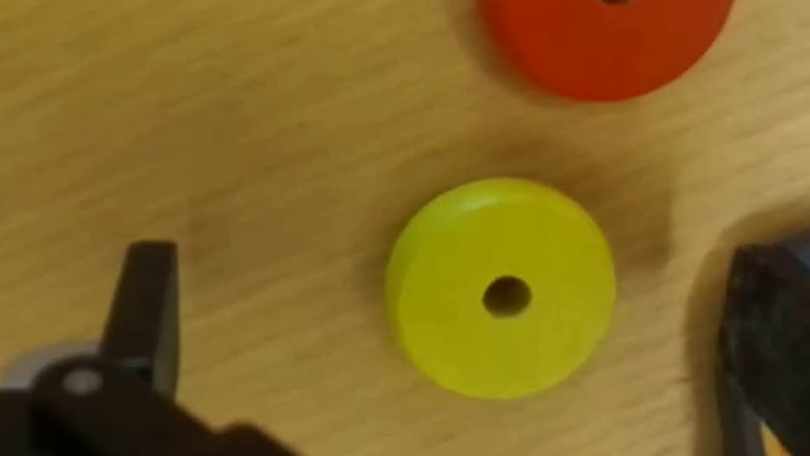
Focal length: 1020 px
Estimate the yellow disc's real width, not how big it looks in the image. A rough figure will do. 4 cm
